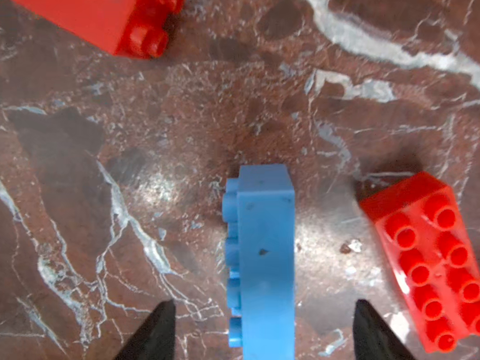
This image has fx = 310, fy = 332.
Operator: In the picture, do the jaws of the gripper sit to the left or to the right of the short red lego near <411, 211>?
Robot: left
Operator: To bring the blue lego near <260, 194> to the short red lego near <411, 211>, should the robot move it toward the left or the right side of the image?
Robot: right
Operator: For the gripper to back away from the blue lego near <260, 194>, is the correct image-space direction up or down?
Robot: down
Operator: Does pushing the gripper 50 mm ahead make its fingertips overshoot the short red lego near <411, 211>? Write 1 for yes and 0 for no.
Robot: 1
